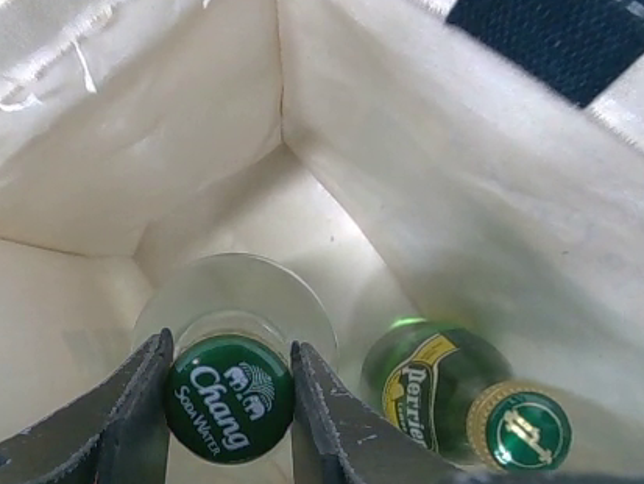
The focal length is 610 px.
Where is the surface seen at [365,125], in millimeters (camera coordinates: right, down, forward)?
(17, -45, 245)

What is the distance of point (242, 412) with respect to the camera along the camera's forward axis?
0.120m

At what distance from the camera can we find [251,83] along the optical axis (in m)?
0.255

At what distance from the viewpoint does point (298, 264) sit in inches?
14.59

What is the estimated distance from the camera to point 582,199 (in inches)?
6.93

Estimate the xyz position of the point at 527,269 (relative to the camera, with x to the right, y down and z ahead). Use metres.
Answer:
(0.078, 0.011, 0.242)

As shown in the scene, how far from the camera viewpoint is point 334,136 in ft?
0.947

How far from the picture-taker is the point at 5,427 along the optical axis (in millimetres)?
150

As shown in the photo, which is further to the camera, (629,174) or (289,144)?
(289,144)

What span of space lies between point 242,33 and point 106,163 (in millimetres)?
68

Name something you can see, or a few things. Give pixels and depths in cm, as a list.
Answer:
- Chang bottle [230, 402]: 12.0 cm
- bag [75, 74]: 15.3 cm
- Perrier [449, 409]: 21.8 cm

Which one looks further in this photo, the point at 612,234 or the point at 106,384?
the point at 612,234

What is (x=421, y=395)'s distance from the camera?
0.781 feet

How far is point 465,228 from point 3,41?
0.185m

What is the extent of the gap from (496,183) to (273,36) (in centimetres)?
9.5

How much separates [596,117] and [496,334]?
7.21 inches

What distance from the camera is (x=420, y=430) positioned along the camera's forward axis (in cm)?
23.9

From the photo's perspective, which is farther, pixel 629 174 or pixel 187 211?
pixel 187 211
